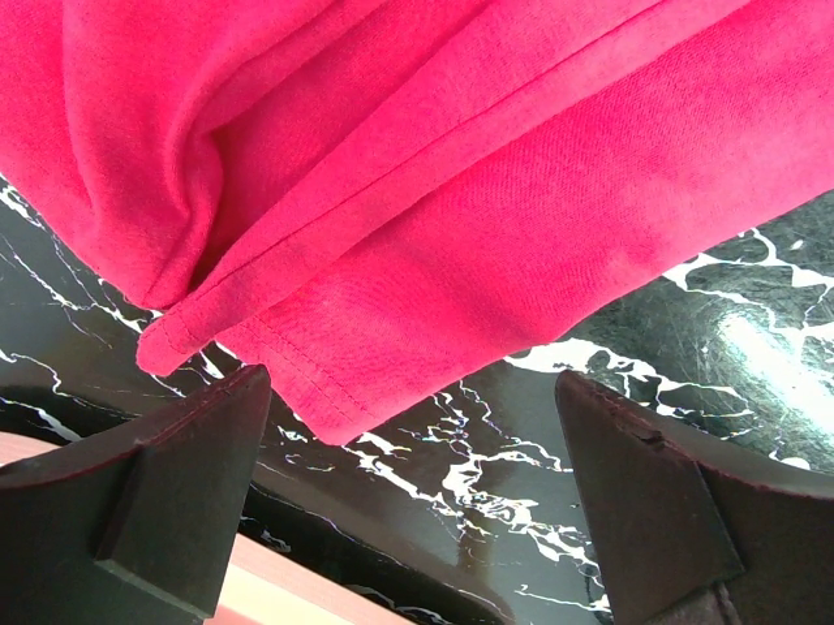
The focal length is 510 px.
Could you estimate how far the red cloth at (x=381, y=195) is from the fingertips of the gripper in cm? Return JSON.
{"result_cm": 5.5}
